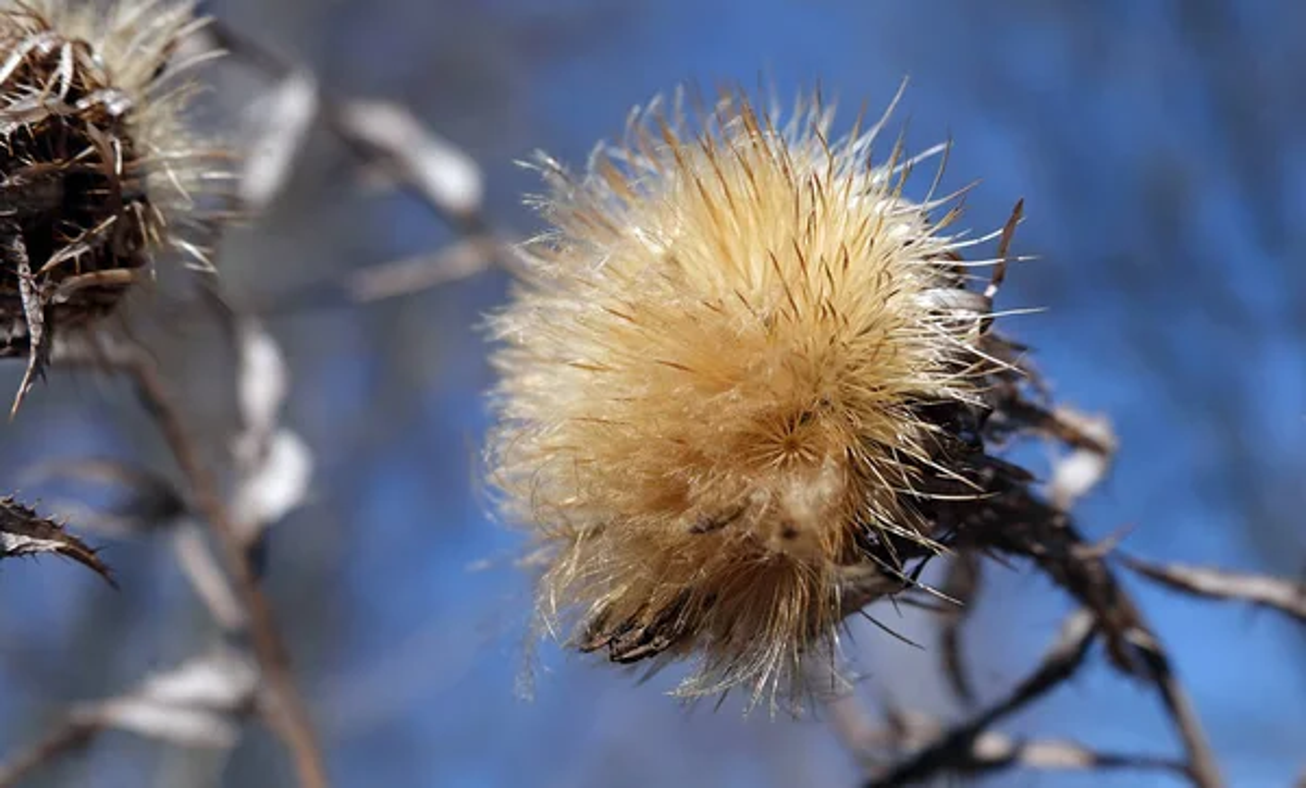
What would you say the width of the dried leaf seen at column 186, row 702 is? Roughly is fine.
Probably around 4 millimetres.

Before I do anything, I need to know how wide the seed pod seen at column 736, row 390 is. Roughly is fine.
The seed pod seen at column 736, row 390: about 25 millimetres.

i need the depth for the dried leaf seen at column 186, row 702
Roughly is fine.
Depth: 113 millimetres.

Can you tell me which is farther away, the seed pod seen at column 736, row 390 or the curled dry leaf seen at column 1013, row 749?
The more distant is the curled dry leaf.

